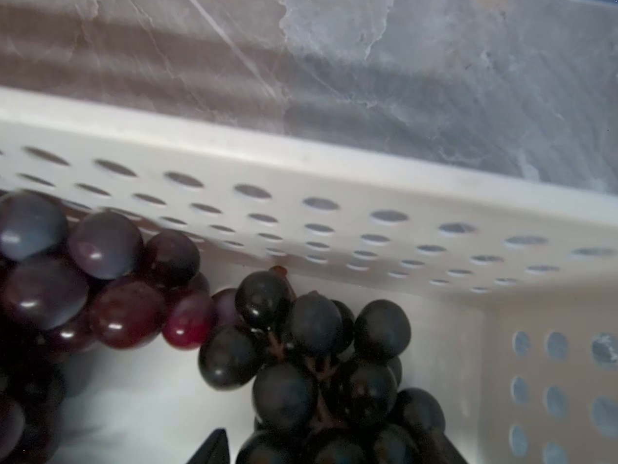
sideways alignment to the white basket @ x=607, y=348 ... right: 0.07 m
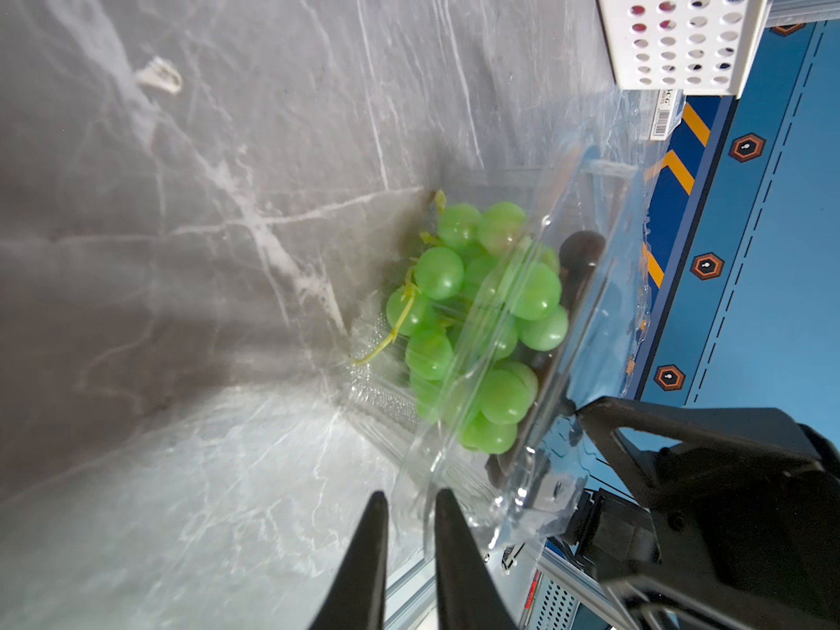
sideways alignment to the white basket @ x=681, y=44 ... right: 0.17 m
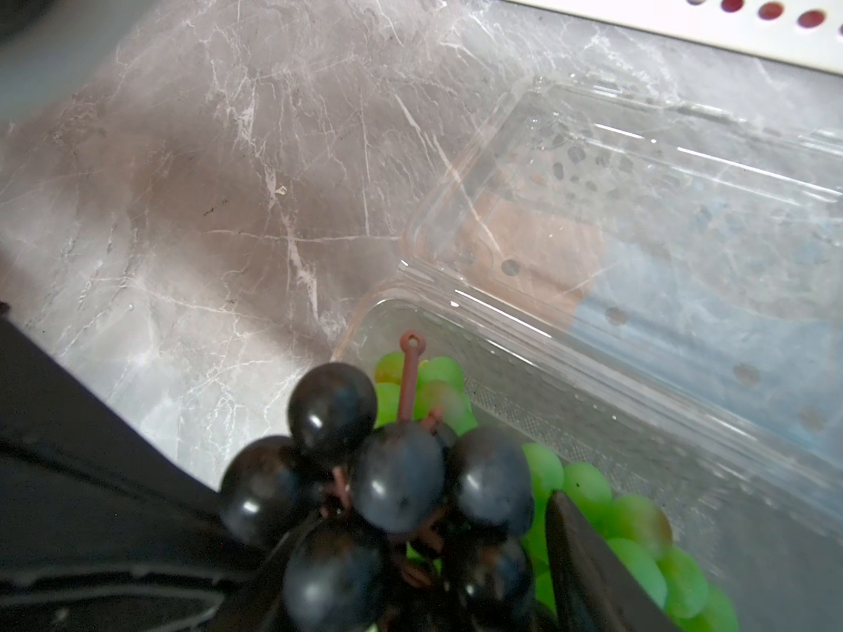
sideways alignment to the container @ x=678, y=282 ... right: 0.11 m
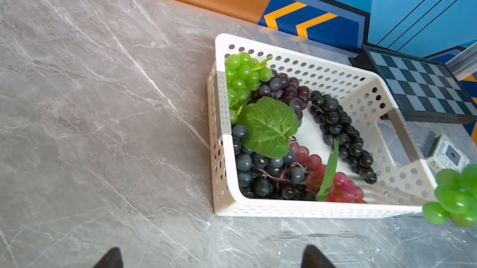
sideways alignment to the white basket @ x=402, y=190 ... right: 0.27 m
